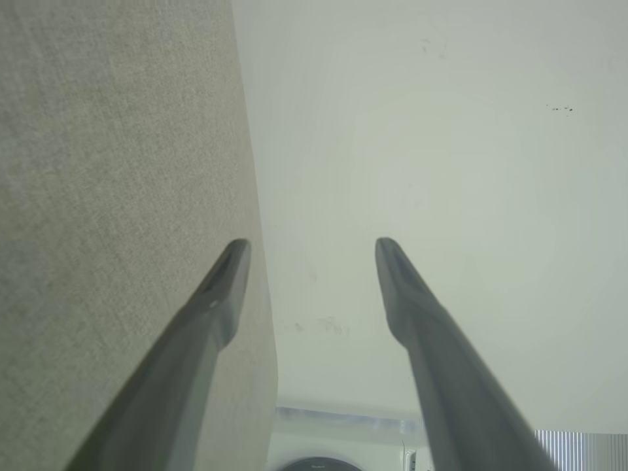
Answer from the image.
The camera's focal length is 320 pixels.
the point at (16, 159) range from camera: 4 in
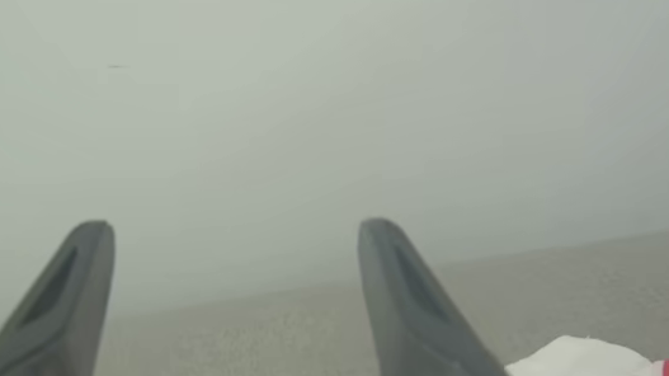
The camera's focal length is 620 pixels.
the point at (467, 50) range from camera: 24 in
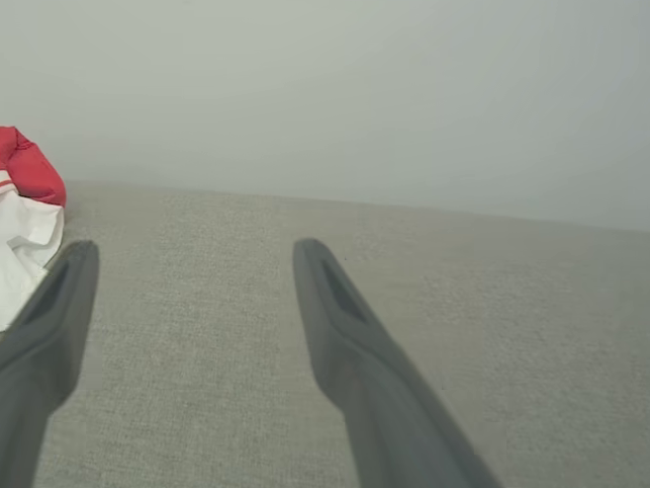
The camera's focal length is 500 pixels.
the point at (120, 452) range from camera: 9 in
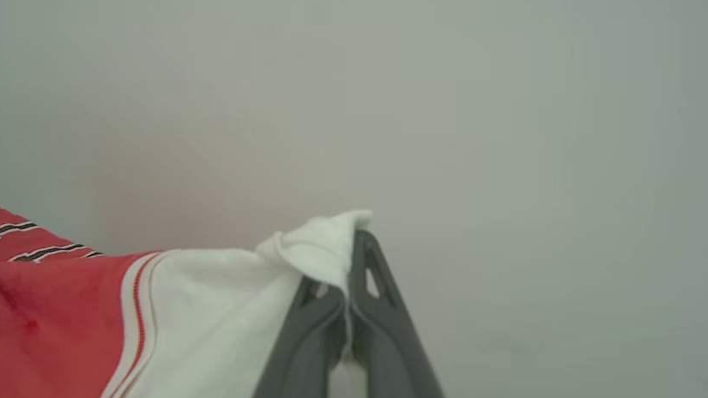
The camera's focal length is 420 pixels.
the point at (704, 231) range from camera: 12 in
